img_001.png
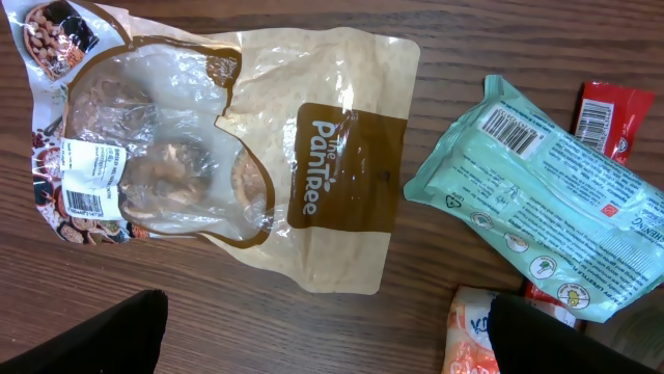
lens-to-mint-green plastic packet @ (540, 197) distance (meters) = 0.169
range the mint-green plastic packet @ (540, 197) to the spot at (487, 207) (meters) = 0.025
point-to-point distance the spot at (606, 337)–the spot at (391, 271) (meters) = 0.121
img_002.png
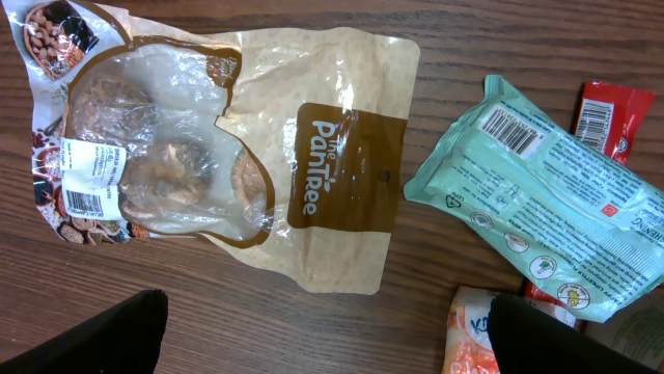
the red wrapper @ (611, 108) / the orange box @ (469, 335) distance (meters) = 0.145
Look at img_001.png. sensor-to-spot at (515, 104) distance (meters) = 0.172
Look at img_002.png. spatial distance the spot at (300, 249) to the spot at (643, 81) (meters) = 0.209
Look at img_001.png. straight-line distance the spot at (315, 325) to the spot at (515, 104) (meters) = 0.180
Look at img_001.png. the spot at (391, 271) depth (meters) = 0.214
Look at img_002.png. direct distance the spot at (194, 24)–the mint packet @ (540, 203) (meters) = 0.221
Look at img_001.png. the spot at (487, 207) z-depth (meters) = 0.178
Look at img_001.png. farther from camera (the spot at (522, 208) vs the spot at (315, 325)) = spot at (315, 325)
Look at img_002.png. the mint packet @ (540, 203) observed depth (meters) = 0.169
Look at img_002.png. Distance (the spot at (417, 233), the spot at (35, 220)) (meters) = 0.271
